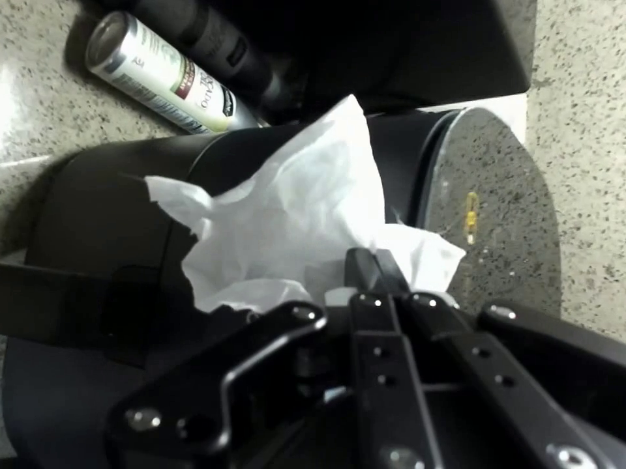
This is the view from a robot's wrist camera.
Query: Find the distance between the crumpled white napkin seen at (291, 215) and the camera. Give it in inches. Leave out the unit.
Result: 6.8
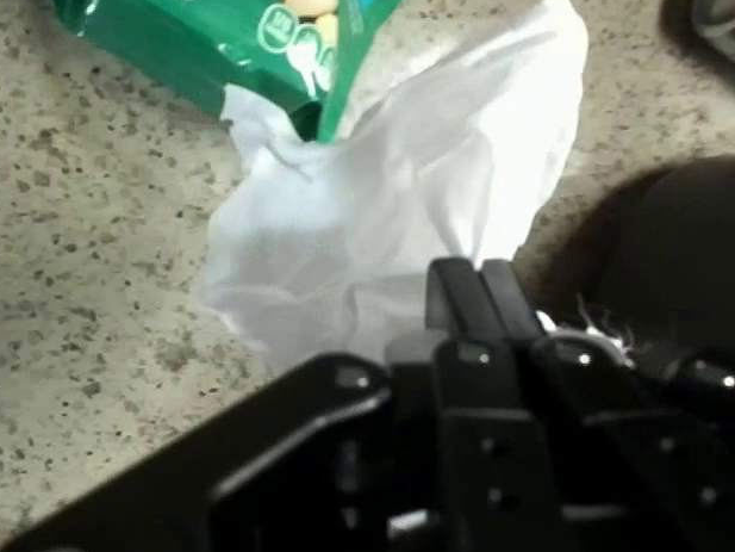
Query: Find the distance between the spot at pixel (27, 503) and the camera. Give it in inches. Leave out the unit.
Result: 11.3
